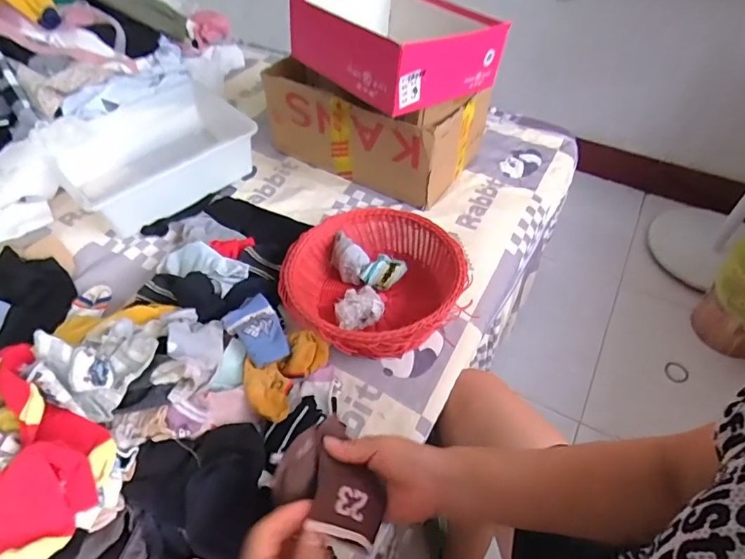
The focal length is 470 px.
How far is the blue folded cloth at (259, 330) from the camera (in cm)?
66.7
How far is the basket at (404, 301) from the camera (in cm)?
78.6
